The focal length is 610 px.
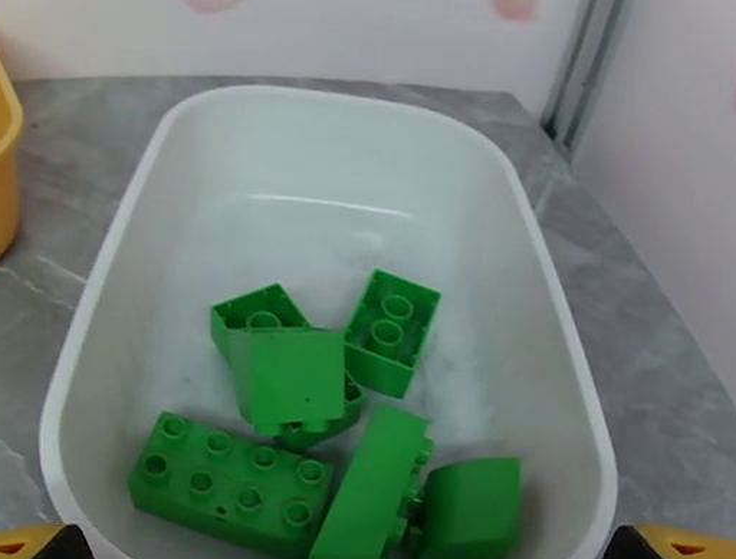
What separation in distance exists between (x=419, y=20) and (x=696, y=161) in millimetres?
236

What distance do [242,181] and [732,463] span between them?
0.967 ft

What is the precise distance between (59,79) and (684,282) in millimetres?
490

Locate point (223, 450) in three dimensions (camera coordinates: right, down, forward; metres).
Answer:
(-0.047, 0.056, 0.188)

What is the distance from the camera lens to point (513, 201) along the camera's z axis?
0.852ft

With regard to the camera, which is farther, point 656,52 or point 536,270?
point 656,52

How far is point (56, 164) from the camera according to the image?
0.321m

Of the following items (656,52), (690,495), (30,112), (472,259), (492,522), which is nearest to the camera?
(492,522)

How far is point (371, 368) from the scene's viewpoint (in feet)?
0.766

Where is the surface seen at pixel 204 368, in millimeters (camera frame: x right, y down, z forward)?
(-66, 36, 238)

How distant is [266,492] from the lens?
0.184 m

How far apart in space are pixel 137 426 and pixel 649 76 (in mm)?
427

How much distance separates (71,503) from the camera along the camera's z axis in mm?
124

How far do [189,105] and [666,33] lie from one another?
0.354 meters

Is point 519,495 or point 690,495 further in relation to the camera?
point 690,495

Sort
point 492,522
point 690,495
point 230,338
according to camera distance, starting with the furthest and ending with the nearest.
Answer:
point 690,495 > point 230,338 > point 492,522

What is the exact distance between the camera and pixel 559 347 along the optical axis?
7.95 inches

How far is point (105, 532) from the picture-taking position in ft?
0.462

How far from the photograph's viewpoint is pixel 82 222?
29.0cm

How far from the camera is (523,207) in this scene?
25.3 centimetres

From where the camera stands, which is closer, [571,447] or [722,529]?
[571,447]

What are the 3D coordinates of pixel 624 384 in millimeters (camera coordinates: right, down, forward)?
(128, 52, 280)

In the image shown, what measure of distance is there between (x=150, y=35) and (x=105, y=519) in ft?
1.173
